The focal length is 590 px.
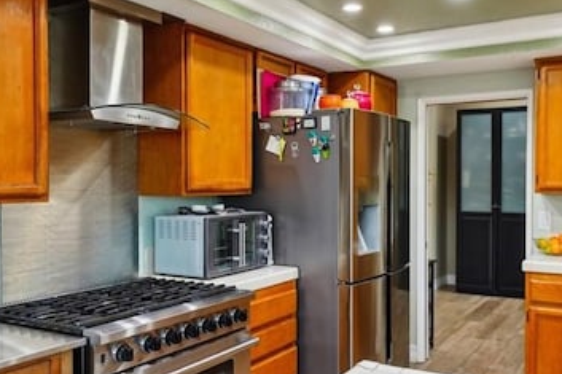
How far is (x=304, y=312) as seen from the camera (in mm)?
3463

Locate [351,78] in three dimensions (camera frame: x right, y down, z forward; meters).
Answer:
(0.52, -0.79, 4.32)

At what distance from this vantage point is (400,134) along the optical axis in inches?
155

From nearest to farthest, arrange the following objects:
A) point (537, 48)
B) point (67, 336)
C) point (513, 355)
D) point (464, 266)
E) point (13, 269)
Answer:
point (67, 336), point (13, 269), point (537, 48), point (513, 355), point (464, 266)

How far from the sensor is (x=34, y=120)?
236 cm

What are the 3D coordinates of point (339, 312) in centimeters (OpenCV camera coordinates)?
(34, 72, 338)

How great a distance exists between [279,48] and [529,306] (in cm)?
220

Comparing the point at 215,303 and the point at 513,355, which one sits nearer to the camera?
the point at 215,303

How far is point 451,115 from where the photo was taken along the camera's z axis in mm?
7772

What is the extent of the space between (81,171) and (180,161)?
18.8 inches

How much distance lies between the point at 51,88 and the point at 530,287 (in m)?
2.88

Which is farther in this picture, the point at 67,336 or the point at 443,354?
the point at 443,354

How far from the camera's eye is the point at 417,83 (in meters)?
4.66

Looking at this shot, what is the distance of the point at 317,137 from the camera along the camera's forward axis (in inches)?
136

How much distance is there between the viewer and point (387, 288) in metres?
3.74

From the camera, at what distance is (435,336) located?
5334 millimetres

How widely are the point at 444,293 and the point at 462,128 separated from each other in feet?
6.83

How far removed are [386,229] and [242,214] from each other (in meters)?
0.97

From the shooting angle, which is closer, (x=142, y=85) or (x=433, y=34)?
(x=142, y=85)

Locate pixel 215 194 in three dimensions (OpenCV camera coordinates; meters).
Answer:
(-0.36, 0.05, 3.33)

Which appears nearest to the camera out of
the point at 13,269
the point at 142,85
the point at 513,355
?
the point at 13,269

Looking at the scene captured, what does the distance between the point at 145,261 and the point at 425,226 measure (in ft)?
7.86

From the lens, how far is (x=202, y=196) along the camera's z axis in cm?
332
